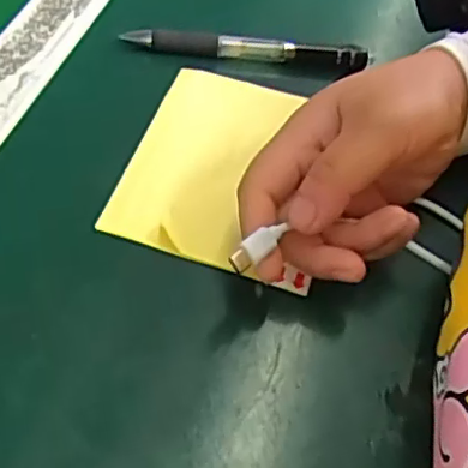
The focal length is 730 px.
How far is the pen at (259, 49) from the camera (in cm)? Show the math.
Opposite edges: (119, 40), (367, 63)
Real size across the view ≈ 13.9 cm
Apparent size = √((367 - 119)² + (63 - 40)²) = 249 px
Depth = focal length · real size / apparent size = 730 · 13.9 / 249 = 40.8 cm
